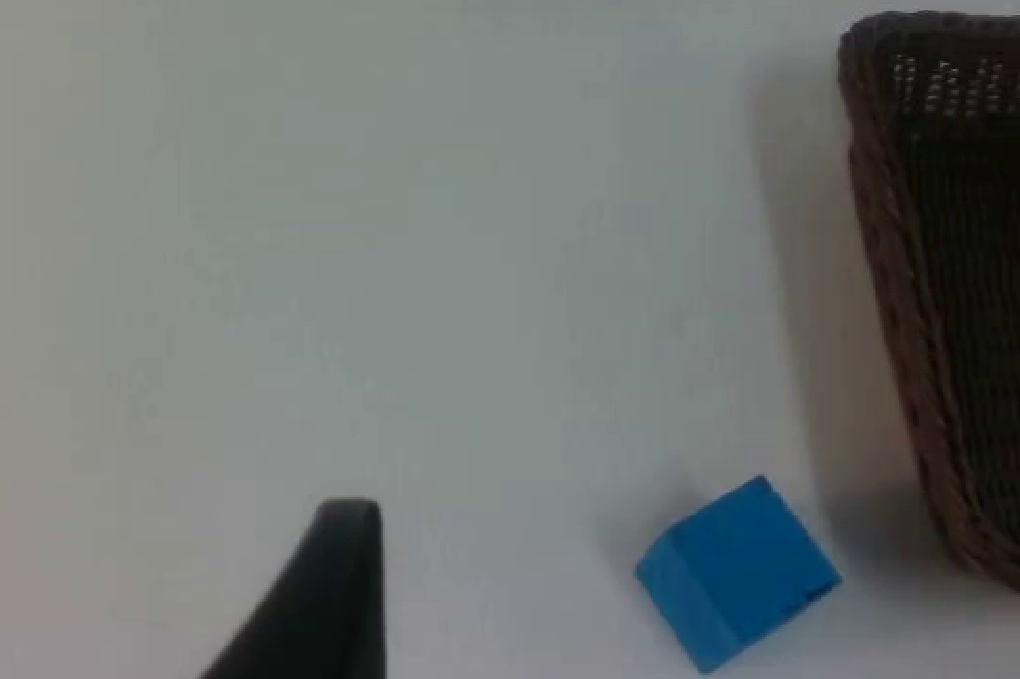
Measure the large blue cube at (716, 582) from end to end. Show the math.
True size ≈ 6.7 cm
Endpoints: (664, 617), (803, 525)
Apparent size = √((803 - 664)² + (617 - 525)²) = 167 px
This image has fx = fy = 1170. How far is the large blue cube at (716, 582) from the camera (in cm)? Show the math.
Distance from the camera = focal length × true size / apparent size = 1170 × 6.7 / 167 = 46.9 cm
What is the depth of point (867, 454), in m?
0.529
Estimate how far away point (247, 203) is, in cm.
57.3
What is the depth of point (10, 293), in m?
0.533
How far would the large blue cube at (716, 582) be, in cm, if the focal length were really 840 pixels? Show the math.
Distance from the camera = focal length × true size / apparent size = 840 × 6.7 / 167 = 33.7 cm
